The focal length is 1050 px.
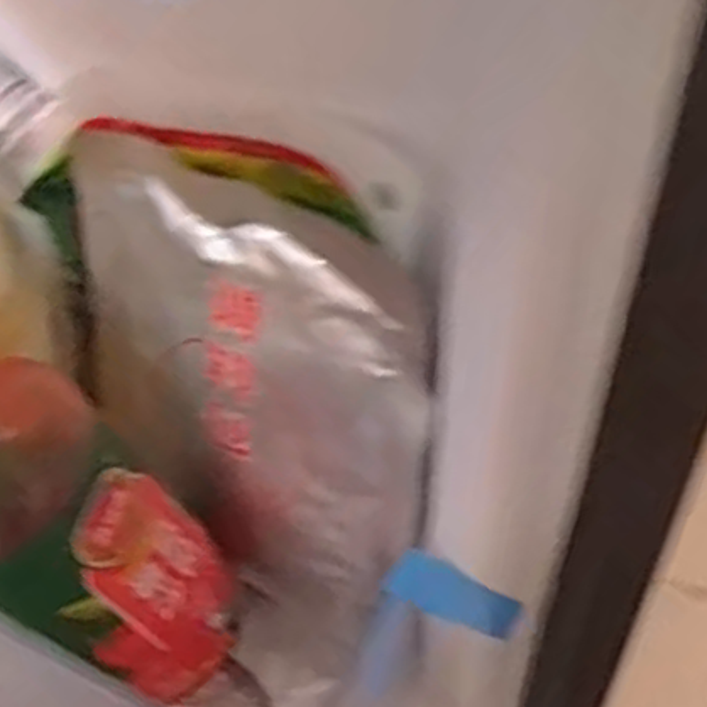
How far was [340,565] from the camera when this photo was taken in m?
0.30

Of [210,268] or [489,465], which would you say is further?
[210,268]

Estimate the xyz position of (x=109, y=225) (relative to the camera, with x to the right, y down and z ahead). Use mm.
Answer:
(-72, -38, 304)

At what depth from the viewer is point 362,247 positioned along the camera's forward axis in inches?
9.82

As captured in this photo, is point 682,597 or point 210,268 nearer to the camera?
point 210,268

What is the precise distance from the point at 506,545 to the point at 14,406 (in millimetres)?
134

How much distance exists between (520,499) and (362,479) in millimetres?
45

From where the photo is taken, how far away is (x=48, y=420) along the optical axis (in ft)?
0.94

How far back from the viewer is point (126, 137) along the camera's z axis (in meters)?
0.28

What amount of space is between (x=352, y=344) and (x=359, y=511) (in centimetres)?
5.6

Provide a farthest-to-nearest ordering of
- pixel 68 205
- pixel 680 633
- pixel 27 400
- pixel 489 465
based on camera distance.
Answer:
1. pixel 680 633
2. pixel 68 205
3. pixel 27 400
4. pixel 489 465

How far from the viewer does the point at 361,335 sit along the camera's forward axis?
0.26 meters

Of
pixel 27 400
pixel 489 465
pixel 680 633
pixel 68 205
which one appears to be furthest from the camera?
pixel 680 633

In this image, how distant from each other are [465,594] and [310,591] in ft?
0.16

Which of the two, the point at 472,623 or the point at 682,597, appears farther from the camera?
the point at 682,597

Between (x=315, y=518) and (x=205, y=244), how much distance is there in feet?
0.28

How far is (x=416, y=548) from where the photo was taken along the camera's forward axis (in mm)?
262

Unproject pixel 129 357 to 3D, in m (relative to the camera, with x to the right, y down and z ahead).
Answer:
(-0.070, 0.001, 0.323)

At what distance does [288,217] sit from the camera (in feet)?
0.85

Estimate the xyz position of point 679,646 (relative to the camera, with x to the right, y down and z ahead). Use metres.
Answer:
(0.473, 0.428, 1.559)

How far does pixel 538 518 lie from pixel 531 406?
50 millimetres

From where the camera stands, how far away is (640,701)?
1.49 metres

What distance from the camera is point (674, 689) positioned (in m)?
1.52
